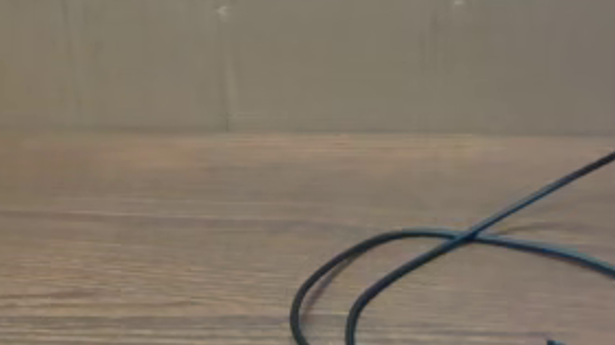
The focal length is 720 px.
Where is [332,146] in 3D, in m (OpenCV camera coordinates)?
(0.019, -0.023, 0.621)

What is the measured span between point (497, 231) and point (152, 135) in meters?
0.322

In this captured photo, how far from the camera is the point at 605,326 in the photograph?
407 mm

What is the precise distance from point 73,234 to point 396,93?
297mm

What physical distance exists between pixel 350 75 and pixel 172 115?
6.68 inches

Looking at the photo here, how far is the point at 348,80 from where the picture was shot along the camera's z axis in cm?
62.9

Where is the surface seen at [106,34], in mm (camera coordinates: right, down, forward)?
(-187, -129, 639)

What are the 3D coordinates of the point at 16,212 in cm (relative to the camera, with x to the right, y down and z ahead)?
(-22.8, 3.1, 53.2)

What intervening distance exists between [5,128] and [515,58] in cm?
48.2

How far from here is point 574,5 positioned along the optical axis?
582 millimetres

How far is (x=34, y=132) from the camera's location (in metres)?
0.675

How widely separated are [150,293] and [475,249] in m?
0.207

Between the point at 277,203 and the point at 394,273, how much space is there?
0.394ft

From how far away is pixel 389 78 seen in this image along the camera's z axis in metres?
0.624

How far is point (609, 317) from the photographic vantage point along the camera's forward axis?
0.413 m

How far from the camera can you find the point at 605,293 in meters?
0.433

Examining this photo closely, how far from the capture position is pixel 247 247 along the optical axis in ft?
1.585

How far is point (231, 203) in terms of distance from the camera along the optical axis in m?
0.537
